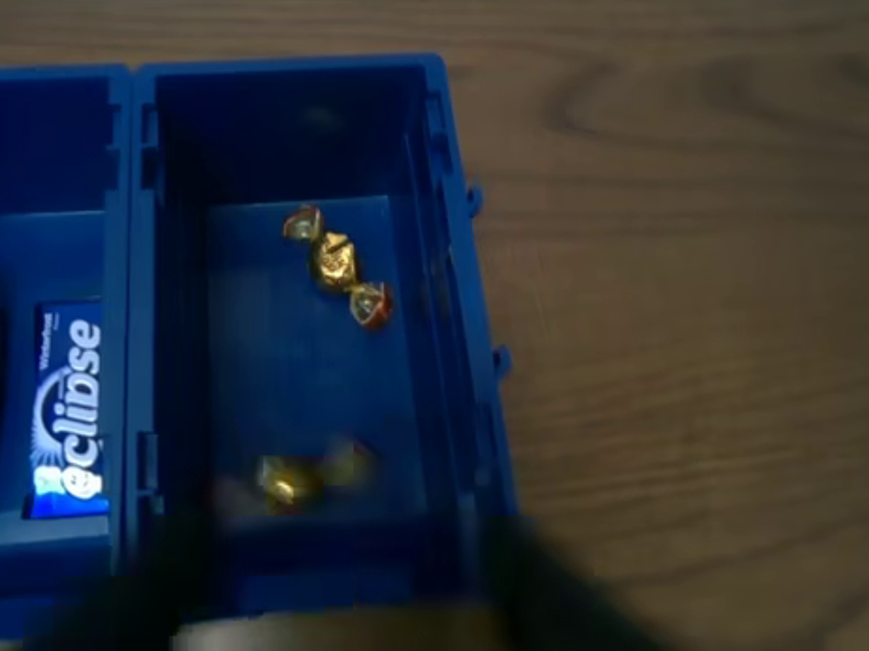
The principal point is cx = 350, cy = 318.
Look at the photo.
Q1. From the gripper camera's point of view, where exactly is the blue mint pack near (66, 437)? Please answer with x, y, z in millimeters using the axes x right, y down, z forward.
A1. -93, 39, 202

